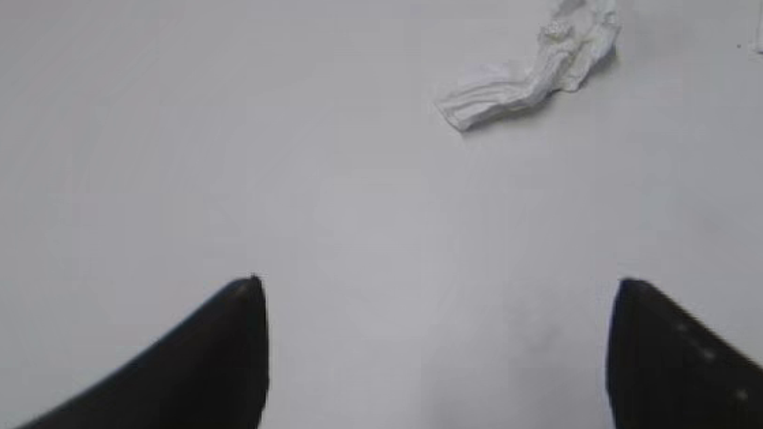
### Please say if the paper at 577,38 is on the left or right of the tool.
Right.

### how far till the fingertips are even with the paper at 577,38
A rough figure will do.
About 10 inches.

